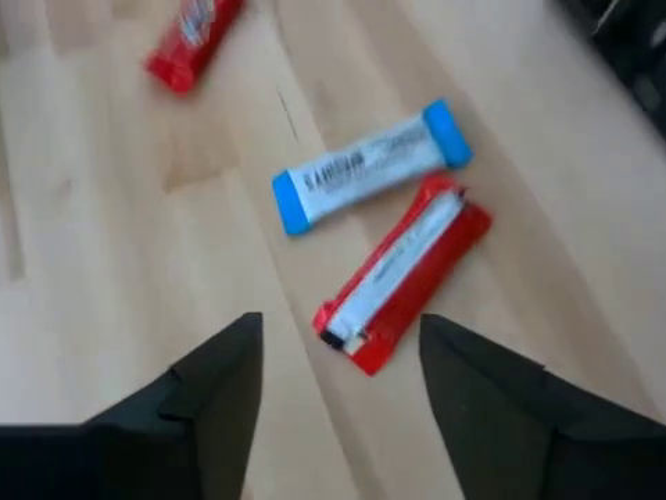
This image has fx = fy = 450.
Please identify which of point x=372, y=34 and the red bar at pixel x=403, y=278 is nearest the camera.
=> the red bar at pixel x=403, y=278
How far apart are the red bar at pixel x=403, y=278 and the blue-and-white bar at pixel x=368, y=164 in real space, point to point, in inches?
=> 2.3 inches
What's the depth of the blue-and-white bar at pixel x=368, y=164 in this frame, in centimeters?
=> 21.6 centimeters
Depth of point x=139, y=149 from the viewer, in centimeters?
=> 24.7 centimeters
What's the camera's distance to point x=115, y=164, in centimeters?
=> 24.6 centimeters
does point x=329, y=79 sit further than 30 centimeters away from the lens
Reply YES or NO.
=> NO
